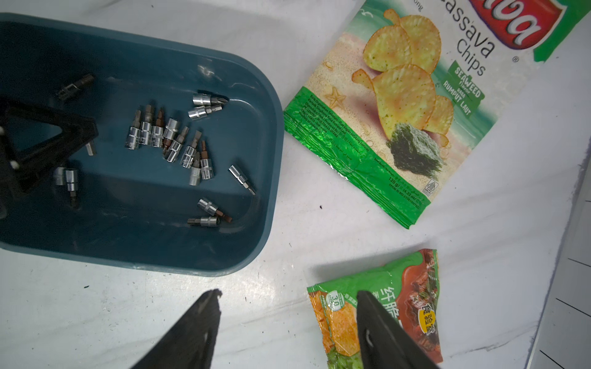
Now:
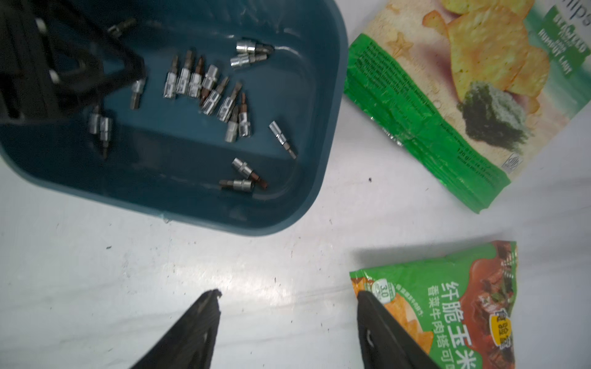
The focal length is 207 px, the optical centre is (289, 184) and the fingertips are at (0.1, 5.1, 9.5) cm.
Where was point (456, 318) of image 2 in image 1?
[393, 315]
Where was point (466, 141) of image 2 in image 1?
[395, 171]
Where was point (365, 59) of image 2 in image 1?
[307, 109]
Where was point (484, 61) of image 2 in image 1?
[404, 107]
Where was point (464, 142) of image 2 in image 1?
[394, 172]
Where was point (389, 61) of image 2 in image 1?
[327, 111]
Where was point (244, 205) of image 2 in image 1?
[212, 239]
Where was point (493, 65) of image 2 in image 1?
[411, 110]
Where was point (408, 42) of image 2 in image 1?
[342, 95]
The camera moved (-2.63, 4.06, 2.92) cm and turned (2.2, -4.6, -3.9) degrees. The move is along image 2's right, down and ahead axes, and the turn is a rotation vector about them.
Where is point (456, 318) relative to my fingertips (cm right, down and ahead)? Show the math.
Match in image 1: (393, 315)
Lens distortion: small
Without the rotation = (393, 315) rotated by (-2.2, 4.6, 3.9) degrees = (408, 341)
Disparity in x = 408 − 456 = -48 px
Pixels from centre = 408 − 289 = 119 px
Depth = (focal length × move right − pixels from centre × move ahead) ÷ disparity = (207 × (-2.63) − 119 × 2.92) ÷ (-48) = (-544.41 − 347.48) ÷ (-48) = -891.89 ÷ (-48) = 18.6 cm
Right of the camera ≈ 15.0 cm
Down from the camera ≈ 11.3 cm
From the fingertips = (right, down, depth) − fingertips = (15.0, 11.3, 18.6) − (0.1, 5.1, 9.5) = (14.9, 6.2, 9.1) cm
If I closed now, would that point be between the fingertips? no
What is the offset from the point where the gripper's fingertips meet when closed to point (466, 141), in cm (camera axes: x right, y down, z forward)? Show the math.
Match in image 1: (395, 171)
Lens distortion: small
Without the rotation = (395, 171) rotated by (-2.2, 4.6, 3.9) degrees = (417, 187)
Disparity in x = 417 − 466 = -49 px
Pixels from centre = 417 − 289 = 128 px
Depth = (focal length × move right − pixels from centre × move ahead) ÷ disparity = (207 × (-2.63) − 128 × 2.92) ÷ (-49) = (-544.41 − 373.76) ÷ (-49) = -918.17 ÷ (-49) = 18.7 cm
Right of the camera ≈ 16.1 cm
Down from the camera ≈ -3.7 cm
From the fingertips = (right, down, depth) − fingertips = (16.1, -3.7, 18.7) − (0.1, 5.1, 9.5) = (16.0, -8.8, 9.2) cm
If I closed now, would that point be between the fingertips? no
